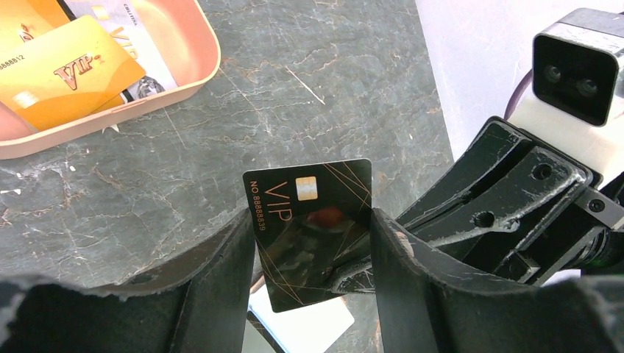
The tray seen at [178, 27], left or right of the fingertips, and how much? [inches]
Left by 4.7 inches
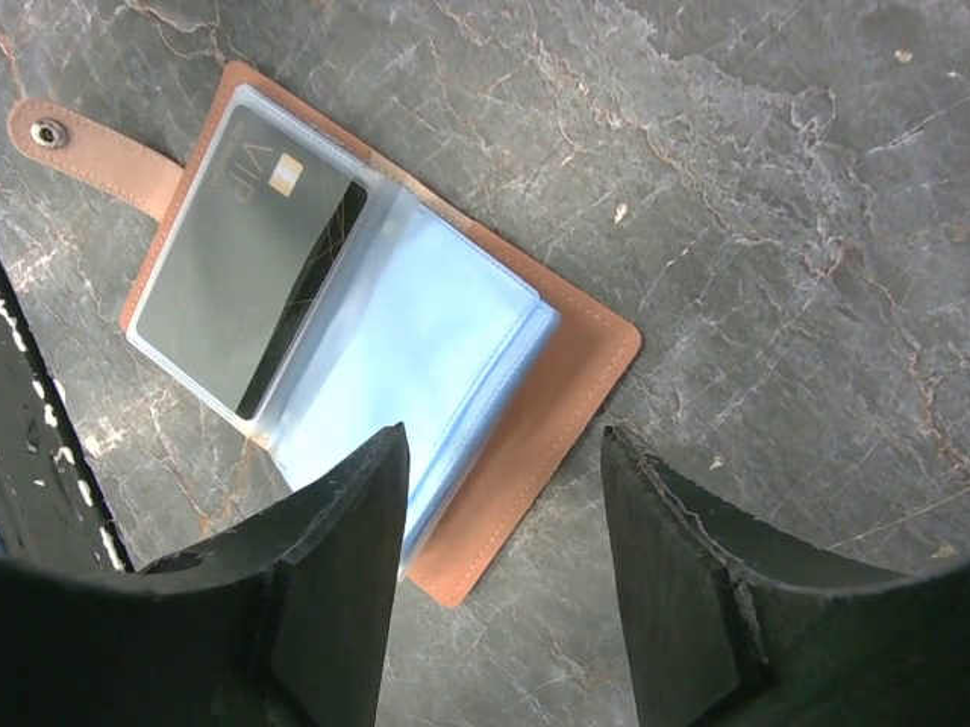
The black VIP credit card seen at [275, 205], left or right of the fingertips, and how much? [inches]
Left by 2.8 inches
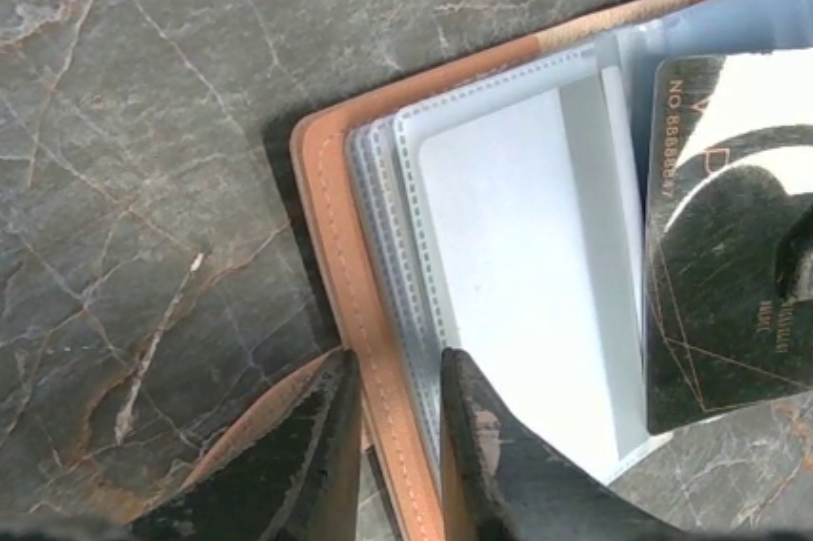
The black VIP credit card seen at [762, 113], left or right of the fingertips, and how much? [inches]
Right by 3.0 inches
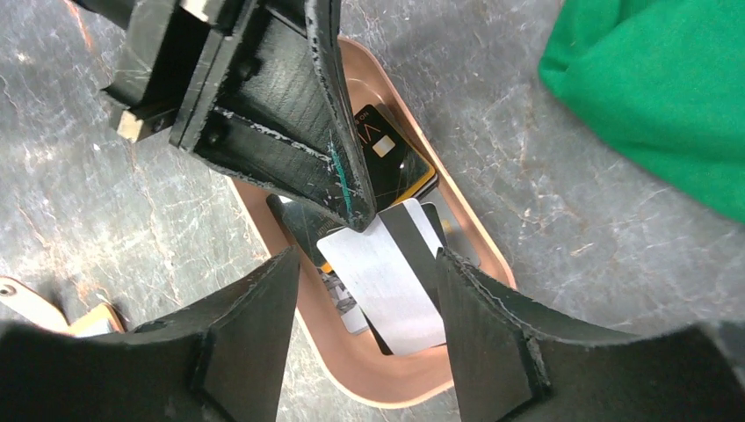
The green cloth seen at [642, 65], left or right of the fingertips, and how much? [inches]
Right by 4.9 inches
